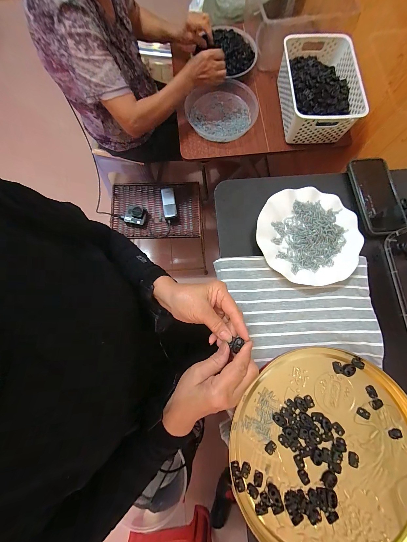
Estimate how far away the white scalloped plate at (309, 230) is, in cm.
38.7
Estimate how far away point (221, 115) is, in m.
0.689
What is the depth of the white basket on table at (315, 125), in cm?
66.1
